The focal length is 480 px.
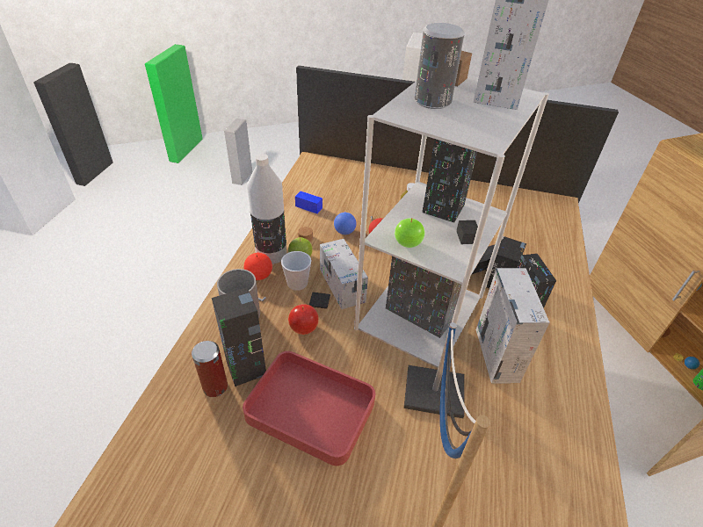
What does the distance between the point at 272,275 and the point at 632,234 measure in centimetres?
173.2

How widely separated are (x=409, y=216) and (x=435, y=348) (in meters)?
0.32

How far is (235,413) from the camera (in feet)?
3.29

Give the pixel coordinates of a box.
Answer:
(448, 180)

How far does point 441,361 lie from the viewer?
38.21 inches

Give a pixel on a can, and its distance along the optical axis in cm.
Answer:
[438,65], 77.7 cm

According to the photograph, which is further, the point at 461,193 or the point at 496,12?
the point at 461,193

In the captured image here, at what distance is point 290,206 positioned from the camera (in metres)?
1.53

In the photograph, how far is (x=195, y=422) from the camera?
983mm

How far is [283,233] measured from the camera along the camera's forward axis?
4.251ft

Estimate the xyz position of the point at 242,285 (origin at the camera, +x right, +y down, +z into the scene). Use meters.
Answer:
(-0.268, 0.055, 1.188)

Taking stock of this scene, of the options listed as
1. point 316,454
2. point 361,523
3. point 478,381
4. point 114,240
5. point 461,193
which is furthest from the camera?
point 114,240

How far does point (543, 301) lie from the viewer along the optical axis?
1099mm

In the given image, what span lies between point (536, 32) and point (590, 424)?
0.78 meters

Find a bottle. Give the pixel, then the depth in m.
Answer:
(267, 210), 1.212 m

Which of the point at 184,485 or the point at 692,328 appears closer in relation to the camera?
the point at 184,485

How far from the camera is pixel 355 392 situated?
1.05 meters

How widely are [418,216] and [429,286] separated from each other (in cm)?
16.0

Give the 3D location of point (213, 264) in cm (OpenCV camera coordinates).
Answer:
(-73.5, 0.7, 255.9)

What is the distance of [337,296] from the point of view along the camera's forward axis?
1.22m
